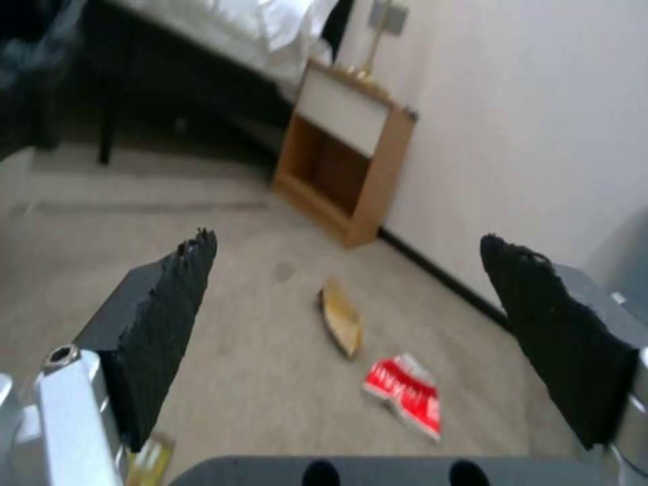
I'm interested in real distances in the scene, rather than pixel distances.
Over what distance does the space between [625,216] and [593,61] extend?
0.43 m

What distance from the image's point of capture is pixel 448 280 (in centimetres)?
144.8

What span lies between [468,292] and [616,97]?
727mm

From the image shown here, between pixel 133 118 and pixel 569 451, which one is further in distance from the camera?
pixel 133 118

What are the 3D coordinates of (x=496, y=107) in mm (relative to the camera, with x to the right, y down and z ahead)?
(702, -416, 1339)

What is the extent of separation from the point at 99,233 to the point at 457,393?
0.86 m

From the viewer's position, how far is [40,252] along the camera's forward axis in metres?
0.57

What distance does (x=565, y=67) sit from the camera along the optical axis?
1.22 m

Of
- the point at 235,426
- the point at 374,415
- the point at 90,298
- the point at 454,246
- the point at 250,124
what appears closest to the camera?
the point at 235,426

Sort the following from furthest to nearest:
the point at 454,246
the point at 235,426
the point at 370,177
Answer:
the point at 454,246, the point at 370,177, the point at 235,426

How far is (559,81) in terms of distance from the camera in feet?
4.04

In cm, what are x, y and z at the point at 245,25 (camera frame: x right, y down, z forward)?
(-24.9, -51.3, 102.9)

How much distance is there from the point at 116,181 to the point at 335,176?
0.95 metres

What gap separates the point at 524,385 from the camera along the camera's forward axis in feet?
3.37

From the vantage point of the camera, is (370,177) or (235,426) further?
(370,177)

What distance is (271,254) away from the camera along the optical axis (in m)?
0.95

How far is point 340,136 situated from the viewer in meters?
1.23

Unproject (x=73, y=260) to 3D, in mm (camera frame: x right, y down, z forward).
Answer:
(-454, 23, 591)

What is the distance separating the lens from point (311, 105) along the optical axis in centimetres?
128.2

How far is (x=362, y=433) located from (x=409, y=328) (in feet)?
1.46

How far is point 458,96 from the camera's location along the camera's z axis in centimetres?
140.7

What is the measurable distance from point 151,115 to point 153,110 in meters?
0.11

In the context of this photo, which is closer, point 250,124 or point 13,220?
point 13,220
